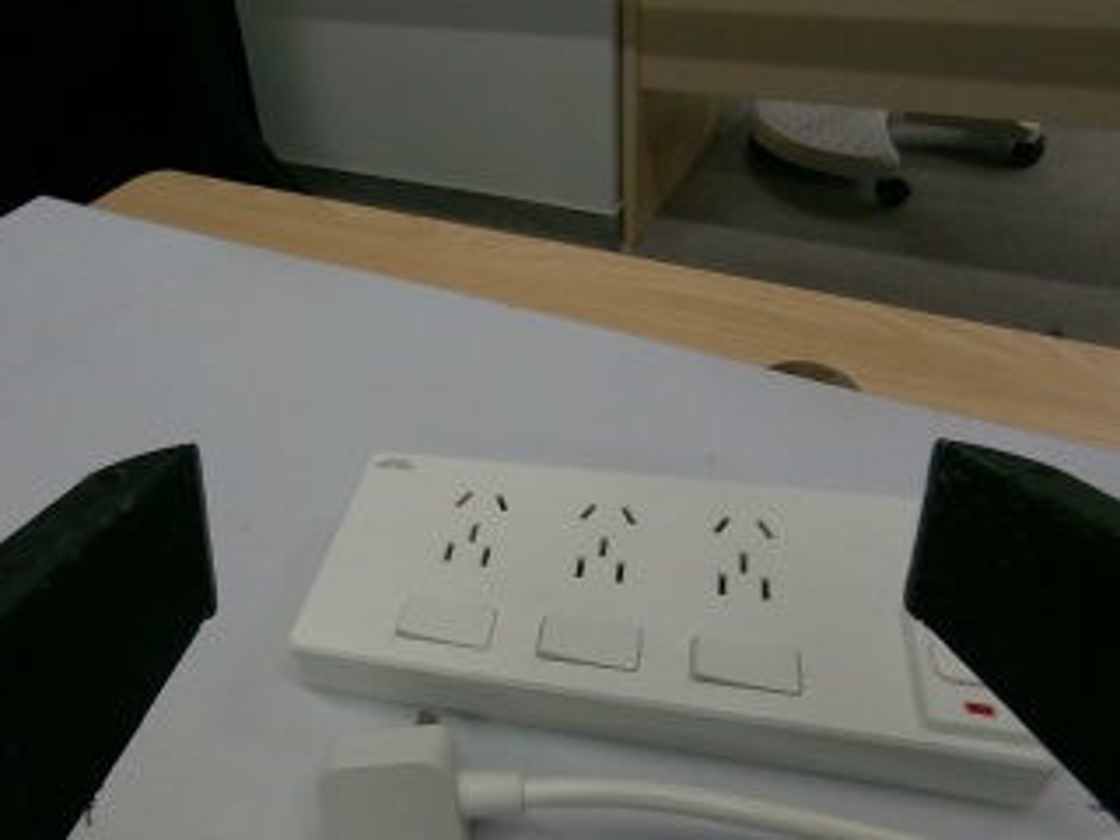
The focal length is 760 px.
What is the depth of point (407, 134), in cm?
166.1
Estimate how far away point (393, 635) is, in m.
0.233
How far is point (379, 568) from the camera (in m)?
0.253
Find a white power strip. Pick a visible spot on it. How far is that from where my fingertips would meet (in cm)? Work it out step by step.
Where the fingertips would meet: pixel (552, 463), depth: about 11.2 cm
White power strip: pixel (663, 614), depth: about 22.8 cm
Forward = object depth - fingertip depth = 22.8 - 11.2 = 11.6 cm
Right of the fingertips: about 4.2 cm
Down from the fingertips: about 5.2 cm
Distance = sqrt(forward^2 + right^2 + down^2) = sqrt(11.6^2 + 4.2^2 + 5.2^2) = 13.4 cm
